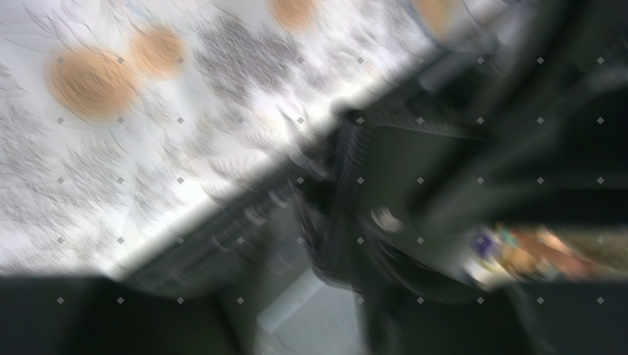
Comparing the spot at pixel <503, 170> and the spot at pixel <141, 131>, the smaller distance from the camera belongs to the spot at pixel <503, 170>.
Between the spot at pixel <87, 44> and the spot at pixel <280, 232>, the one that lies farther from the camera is the spot at pixel <280, 232>.
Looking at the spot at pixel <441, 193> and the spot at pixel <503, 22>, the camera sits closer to the spot at pixel <441, 193>.
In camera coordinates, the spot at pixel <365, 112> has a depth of 12.2 cm.
